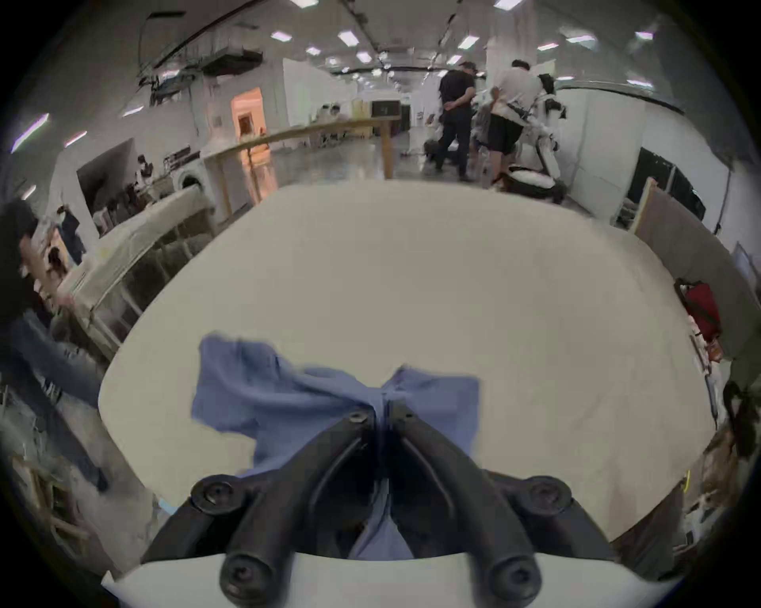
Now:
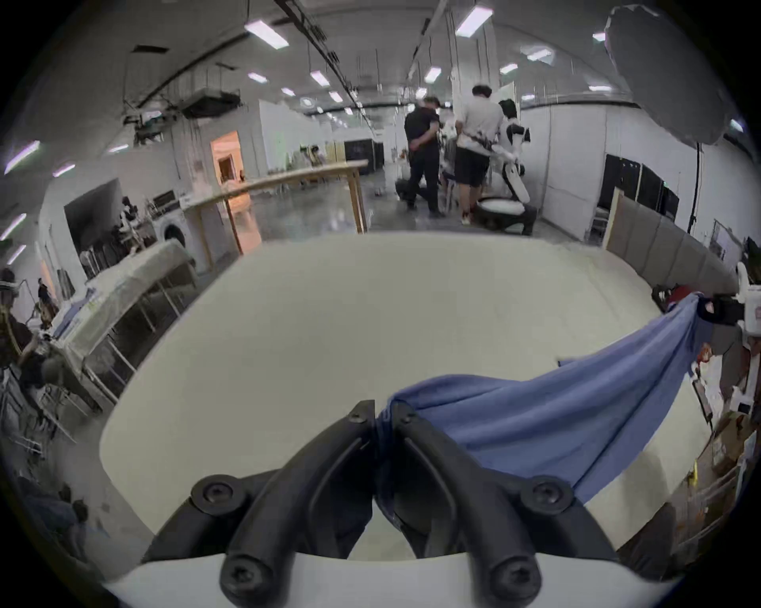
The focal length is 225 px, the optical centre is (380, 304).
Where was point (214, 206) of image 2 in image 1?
[236, 156]
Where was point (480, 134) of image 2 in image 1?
[516, 103]
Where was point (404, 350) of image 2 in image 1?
[451, 284]
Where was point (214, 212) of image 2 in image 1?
[235, 164]
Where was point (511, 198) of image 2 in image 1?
[542, 172]
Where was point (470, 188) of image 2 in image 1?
[501, 156]
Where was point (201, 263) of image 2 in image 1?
[220, 212]
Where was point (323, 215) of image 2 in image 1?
[345, 171]
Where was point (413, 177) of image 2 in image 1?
[445, 138]
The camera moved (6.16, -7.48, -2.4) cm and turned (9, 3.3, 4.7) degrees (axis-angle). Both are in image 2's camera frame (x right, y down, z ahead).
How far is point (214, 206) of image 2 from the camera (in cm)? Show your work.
In image 1: (236, 156)
Lens distortion: too large to triangulate
Estimated depth ≈ 188.4 cm
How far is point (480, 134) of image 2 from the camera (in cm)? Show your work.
In image 1: (516, 103)
Lens distortion: too large to triangulate
Estimated depth ≈ 163.3 cm
